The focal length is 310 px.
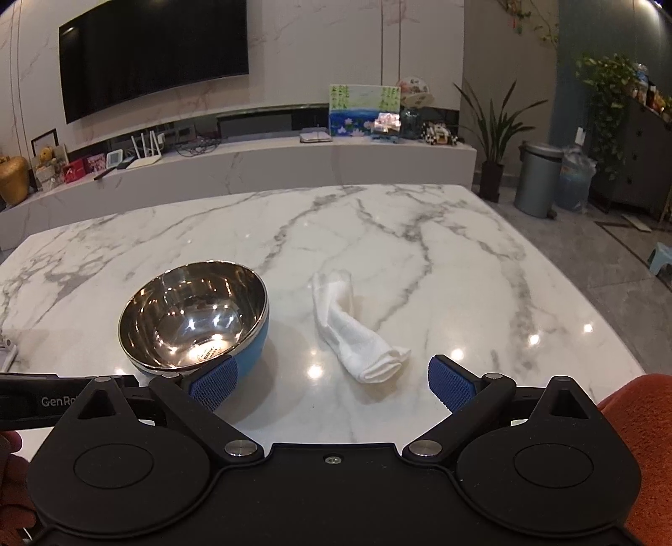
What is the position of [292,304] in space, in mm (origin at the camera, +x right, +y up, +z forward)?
(-47, -24, 352)

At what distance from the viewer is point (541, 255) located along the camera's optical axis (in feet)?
1.434

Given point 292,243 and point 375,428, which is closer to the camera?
point 375,428

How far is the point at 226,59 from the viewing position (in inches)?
49.92

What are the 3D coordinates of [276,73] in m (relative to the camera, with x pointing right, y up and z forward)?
(-0.313, 1.140, 1.421)

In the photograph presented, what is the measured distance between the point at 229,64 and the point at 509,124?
62.08 inches

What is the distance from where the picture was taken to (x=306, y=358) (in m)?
0.289

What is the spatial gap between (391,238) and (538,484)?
448mm

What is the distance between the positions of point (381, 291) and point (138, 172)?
162.1cm

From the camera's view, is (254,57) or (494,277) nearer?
(494,277)

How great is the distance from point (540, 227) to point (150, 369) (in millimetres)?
1857

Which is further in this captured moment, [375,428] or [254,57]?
[254,57]

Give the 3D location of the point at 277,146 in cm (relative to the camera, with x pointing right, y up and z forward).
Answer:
(-28.0, 68.0, 145.2)

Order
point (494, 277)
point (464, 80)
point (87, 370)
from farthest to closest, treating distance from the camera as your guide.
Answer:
point (464, 80) > point (494, 277) > point (87, 370)

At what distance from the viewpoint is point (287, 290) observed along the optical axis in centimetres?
37.1

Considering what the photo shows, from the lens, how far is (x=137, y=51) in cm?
111.2

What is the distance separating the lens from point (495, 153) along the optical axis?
5.285ft

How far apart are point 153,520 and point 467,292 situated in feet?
1.268

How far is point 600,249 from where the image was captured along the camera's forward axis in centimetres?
131.5

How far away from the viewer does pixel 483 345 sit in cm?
29.6

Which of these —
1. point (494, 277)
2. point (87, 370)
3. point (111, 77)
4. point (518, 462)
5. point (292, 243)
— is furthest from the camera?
point (111, 77)

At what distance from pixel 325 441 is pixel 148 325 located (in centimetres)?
18.3

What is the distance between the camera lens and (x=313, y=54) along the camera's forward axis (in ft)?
4.529
